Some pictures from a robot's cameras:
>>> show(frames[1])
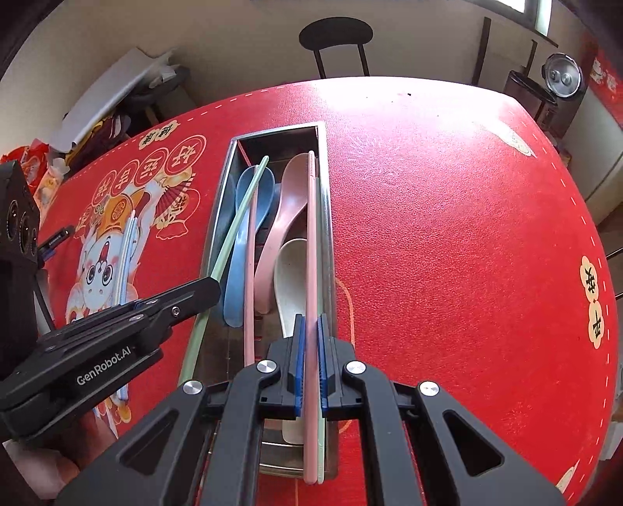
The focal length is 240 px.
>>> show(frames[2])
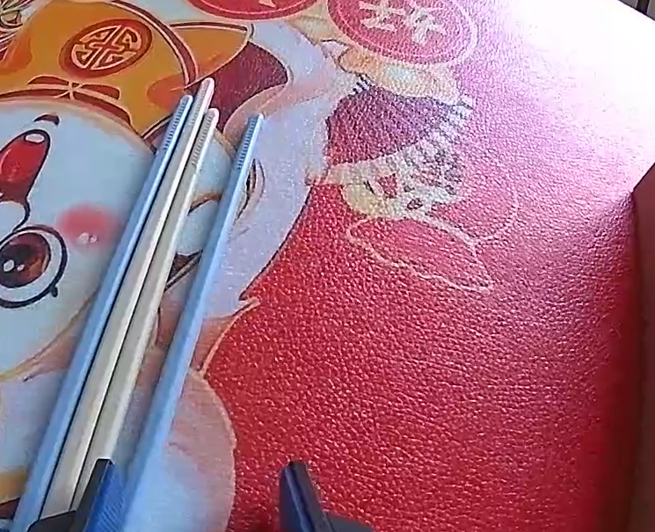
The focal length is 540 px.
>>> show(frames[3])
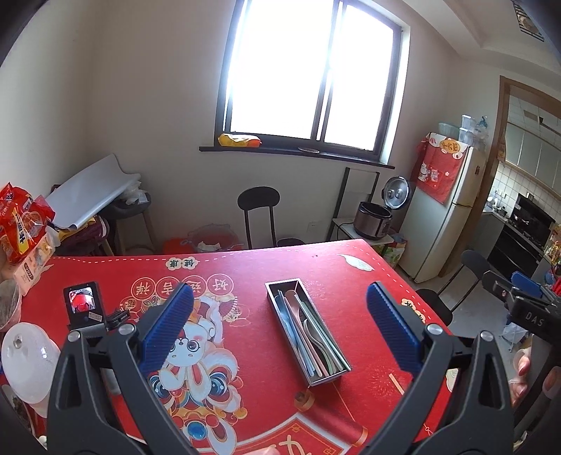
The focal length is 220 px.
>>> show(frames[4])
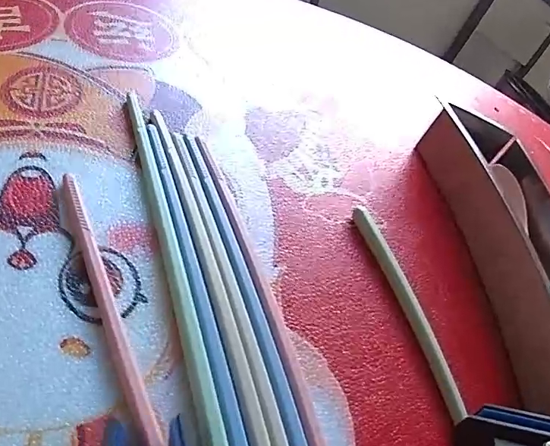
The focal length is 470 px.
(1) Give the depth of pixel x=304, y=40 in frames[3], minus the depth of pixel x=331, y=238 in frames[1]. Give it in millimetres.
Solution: 912
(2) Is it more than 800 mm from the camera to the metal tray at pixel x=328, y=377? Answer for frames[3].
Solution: nope
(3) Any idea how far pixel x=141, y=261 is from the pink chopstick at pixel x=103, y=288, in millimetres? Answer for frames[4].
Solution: 19
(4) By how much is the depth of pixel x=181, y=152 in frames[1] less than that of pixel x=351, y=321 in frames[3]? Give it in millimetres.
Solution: 211
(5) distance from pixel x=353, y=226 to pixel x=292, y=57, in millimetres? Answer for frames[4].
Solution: 154
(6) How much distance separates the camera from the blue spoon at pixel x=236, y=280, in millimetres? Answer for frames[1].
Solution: 179
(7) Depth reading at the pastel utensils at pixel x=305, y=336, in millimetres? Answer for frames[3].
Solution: 436
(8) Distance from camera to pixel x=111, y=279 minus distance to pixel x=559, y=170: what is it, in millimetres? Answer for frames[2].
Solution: -60
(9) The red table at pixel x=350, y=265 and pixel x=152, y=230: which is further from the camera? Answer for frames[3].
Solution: pixel x=152, y=230
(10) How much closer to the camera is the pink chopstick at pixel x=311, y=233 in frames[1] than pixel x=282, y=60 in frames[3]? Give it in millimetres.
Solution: 971
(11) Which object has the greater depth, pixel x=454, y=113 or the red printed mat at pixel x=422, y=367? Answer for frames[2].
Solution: pixel x=454, y=113
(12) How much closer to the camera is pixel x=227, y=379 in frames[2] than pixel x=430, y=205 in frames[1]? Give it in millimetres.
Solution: 60
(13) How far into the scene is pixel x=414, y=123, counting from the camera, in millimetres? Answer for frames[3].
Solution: 1542
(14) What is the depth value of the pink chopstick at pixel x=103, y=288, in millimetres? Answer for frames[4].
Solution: 143
